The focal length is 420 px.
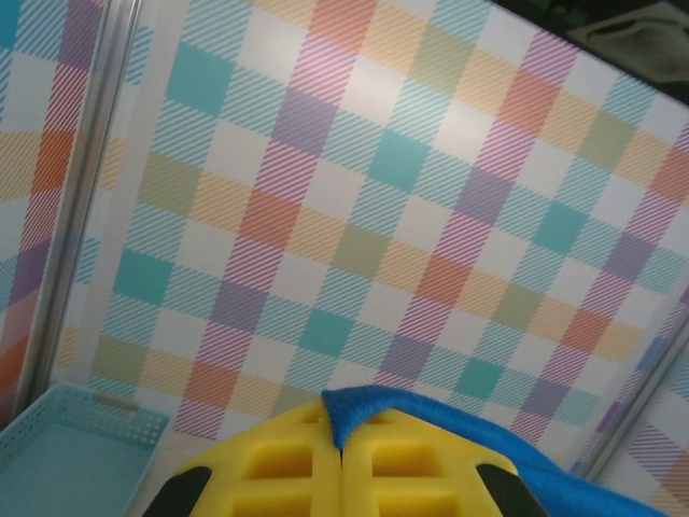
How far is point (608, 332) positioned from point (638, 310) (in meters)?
0.077

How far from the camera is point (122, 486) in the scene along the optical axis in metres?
0.683

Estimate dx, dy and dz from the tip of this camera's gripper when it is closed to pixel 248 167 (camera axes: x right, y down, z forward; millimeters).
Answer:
(-152, -190, 616)

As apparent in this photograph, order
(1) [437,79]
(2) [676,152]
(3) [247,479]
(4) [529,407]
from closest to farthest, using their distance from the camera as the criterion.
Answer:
(3) [247,479], (1) [437,79], (2) [676,152], (4) [529,407]

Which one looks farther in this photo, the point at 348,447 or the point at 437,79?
the point at 437,79

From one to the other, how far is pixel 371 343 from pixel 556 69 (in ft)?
1.940

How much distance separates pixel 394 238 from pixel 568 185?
34.4 cm

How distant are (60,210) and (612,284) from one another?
1.034 m

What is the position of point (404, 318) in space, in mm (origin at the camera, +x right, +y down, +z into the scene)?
(129, 114, 830)

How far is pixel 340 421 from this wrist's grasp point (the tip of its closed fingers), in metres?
0.019

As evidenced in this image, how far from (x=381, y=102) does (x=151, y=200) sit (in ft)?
1.375

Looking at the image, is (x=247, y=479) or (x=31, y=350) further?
(x=31, y=350)

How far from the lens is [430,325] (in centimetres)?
84.3

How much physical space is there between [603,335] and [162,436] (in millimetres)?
901

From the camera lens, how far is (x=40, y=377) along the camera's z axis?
2.489 ft

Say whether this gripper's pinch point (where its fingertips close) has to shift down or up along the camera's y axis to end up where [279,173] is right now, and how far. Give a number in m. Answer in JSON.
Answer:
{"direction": "up", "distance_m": 0.181}

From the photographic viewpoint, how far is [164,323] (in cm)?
77.4

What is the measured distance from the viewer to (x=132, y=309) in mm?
759

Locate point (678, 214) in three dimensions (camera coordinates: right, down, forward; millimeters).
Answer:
(678, -90, 833)

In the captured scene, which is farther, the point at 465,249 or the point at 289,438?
the point at 465,249

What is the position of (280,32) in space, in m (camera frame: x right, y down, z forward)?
(-0.090, -0.353, 0.654)

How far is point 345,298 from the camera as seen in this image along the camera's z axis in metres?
0.802

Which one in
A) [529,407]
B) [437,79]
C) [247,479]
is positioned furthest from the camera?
[529,407]

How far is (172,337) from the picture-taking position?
30.87 inches

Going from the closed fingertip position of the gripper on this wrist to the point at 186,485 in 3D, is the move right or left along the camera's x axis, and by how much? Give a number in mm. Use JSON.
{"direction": "left", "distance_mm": 22}

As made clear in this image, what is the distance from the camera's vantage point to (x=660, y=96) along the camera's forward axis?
75.4 centimetres

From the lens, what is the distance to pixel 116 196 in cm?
69.8
